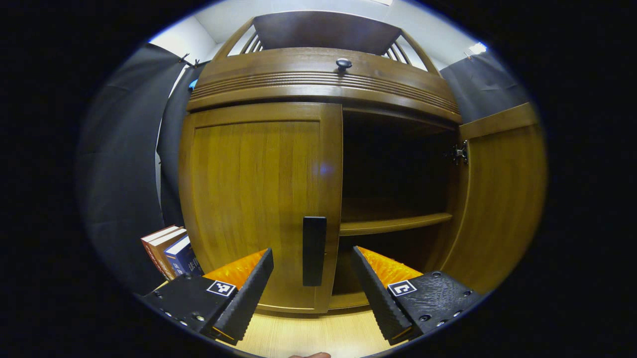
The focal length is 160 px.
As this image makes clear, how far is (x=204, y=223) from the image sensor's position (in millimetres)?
227

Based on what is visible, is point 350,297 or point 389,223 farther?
point 350,297

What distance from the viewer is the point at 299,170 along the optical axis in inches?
9.05

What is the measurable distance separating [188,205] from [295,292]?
11.92 inches

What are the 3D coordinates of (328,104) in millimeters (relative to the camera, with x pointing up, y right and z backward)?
(132, 16, -216)

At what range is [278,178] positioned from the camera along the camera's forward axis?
22.9cm

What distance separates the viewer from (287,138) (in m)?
0.220

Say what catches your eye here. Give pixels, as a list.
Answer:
- books (169, 248)

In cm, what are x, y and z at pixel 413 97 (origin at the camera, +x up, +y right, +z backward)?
(18.1, 18.5, -22.5)

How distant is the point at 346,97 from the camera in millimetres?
215

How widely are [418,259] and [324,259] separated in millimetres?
318

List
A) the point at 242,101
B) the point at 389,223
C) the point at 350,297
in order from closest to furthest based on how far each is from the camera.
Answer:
the point at 242,101 → the point at 389,223 → the point at 350,297

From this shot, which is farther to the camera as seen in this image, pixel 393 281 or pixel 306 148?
pixel 306 148

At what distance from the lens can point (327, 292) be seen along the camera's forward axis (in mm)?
275

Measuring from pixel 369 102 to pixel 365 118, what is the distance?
0.046 meters

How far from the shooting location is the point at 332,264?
0.851 ft

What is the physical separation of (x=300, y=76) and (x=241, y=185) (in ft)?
0.725

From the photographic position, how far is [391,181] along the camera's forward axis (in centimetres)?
54.9
